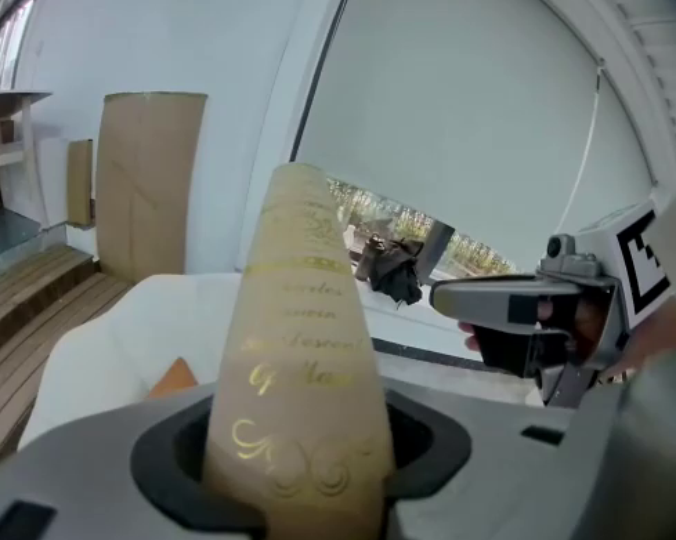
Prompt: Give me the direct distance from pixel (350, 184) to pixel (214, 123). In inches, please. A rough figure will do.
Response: 26 in

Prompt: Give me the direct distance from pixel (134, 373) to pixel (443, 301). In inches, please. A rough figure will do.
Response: 23 in

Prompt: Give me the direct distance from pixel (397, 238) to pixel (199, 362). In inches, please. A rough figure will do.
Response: 45 in

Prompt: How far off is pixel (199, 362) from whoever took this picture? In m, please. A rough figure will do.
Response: 0.42 m

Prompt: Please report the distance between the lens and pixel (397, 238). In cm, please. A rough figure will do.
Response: 123 cm

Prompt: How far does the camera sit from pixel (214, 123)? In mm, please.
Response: 629 mm

